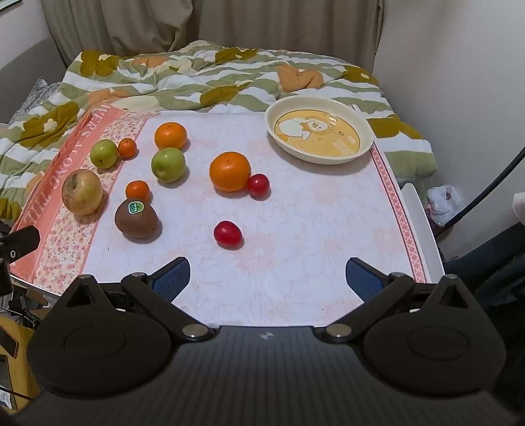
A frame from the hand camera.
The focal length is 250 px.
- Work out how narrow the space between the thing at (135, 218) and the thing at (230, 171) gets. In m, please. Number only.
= 0.090
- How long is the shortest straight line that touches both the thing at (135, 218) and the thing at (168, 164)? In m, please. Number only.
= 0.060
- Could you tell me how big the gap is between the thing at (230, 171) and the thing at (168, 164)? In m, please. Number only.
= 0.046
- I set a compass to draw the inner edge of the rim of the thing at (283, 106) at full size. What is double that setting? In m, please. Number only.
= 0.194
